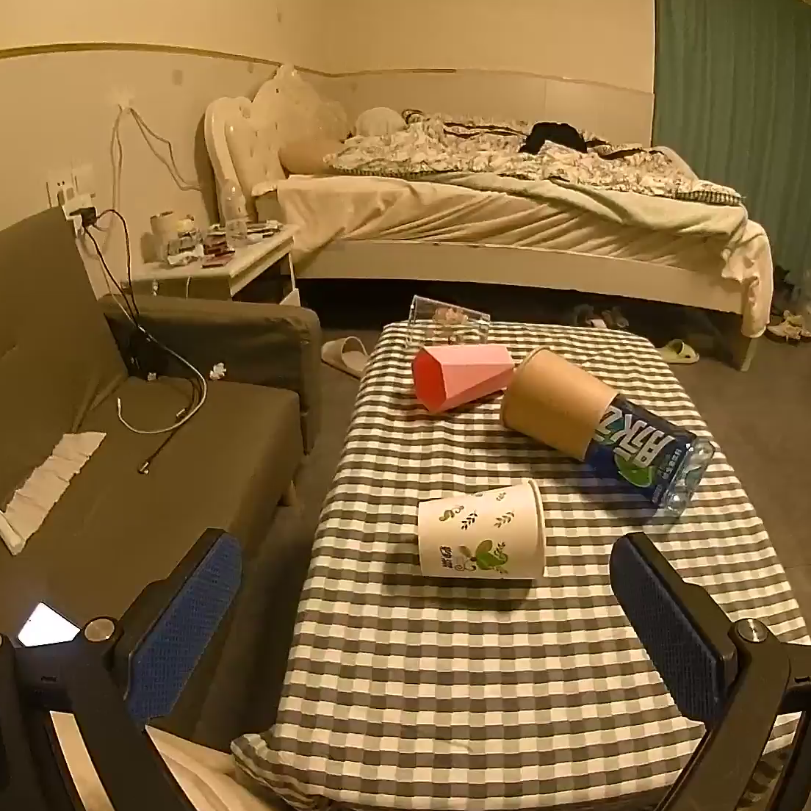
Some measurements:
Q1. Which way should the wrist camera pan, left or right, to push the brown paper cup at <552, 402> out of the image soonest?
A1. left

Q2. Trimming the picture strip by strip from its top, does the white printed paper cup at <487, 534> survive longer than the brown paper cup at <552, 402>?
A2. yes

Q3. If you crop this photo from the top edge downward, is the white printed paper cup at <487, 534> the last of the two to be cut away, compared with the brown paper cup at <552, 402>?
A3. yes

